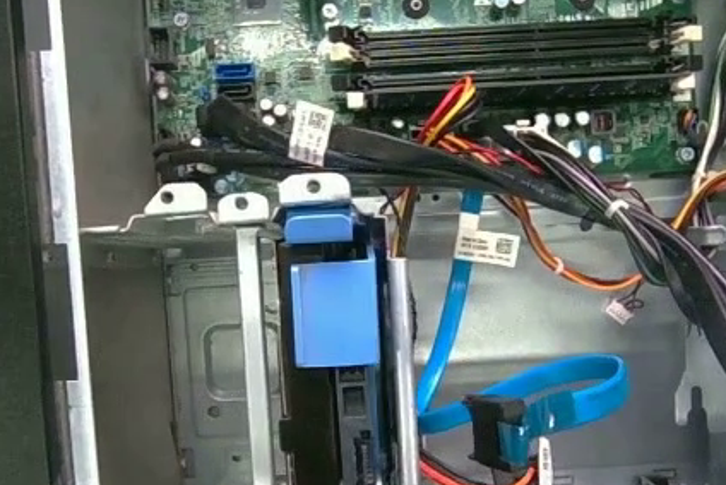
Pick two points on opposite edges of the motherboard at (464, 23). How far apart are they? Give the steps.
Real size ≈ 23.7 cm
Edges: (149, 23), (692, 23)
Size in the image = 692 − 149 = 543 px
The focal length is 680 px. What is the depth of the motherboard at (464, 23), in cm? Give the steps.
Depth = focal length × real size / size in the image = 680 × 23.7 / 543 = 29.7 cm
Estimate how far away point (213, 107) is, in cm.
25.8
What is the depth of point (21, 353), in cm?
15.2
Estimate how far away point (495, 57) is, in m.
0.297
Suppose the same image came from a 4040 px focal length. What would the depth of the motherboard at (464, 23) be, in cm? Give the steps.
Depth = focal length × real size / size in the image = 4040 × 23.7 / 543 = 176.3 cm
